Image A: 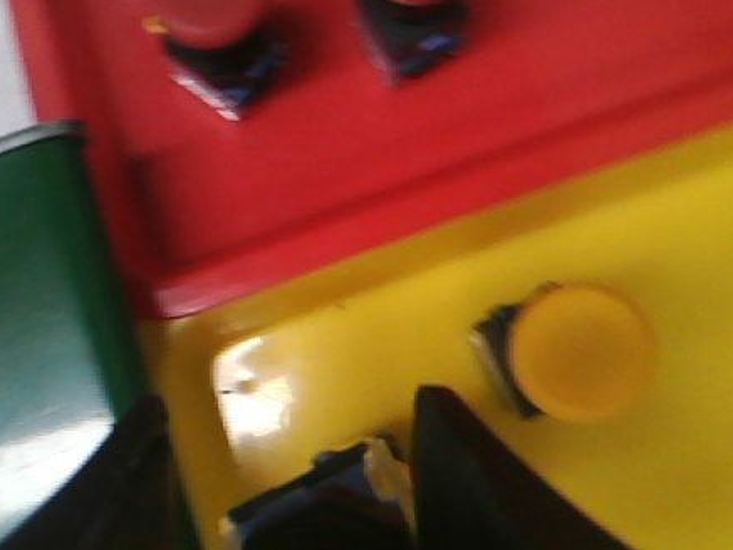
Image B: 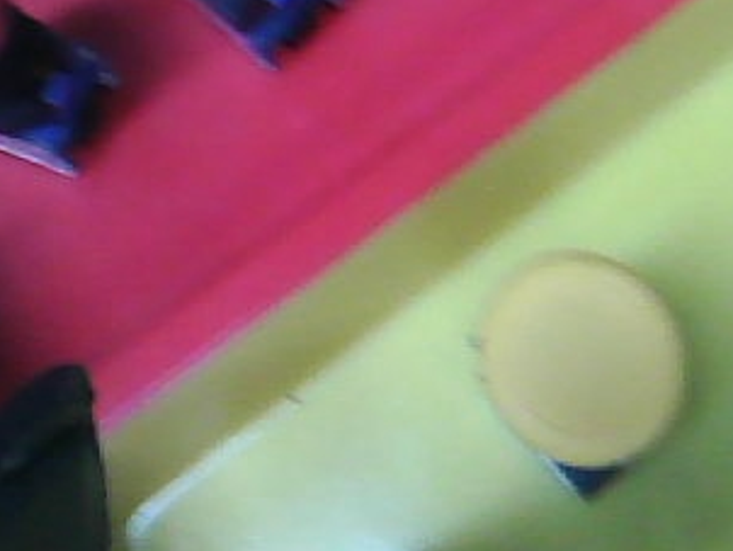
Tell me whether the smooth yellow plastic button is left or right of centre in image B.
right
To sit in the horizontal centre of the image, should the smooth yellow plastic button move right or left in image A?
left
